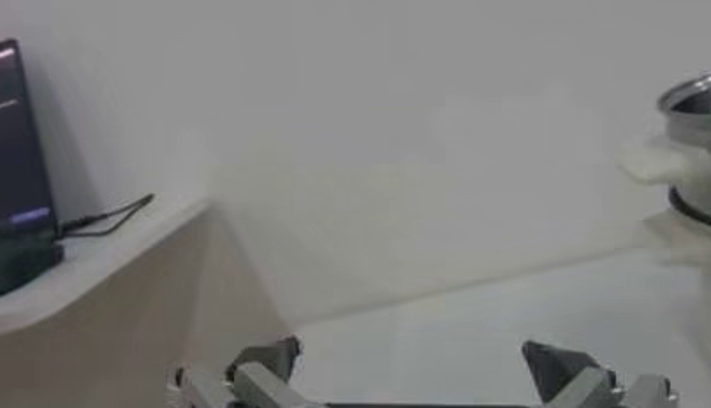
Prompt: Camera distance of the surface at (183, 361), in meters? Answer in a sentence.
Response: It's about 0.853 m away.

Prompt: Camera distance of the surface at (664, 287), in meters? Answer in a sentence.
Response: It's about 0.583 m away.

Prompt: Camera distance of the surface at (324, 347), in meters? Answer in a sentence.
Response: It's about 0.711 m away.

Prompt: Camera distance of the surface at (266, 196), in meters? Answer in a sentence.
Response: It's about 0.773 m away.

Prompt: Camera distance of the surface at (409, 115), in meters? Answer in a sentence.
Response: It's about 0.718 m away.

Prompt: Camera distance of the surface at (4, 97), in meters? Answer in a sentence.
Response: It's about 0.774 m away.

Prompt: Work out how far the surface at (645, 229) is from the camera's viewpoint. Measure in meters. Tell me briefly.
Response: Looks like 0.436 m.

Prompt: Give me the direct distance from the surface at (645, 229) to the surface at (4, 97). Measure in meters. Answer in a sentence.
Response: I get 0.772 m.

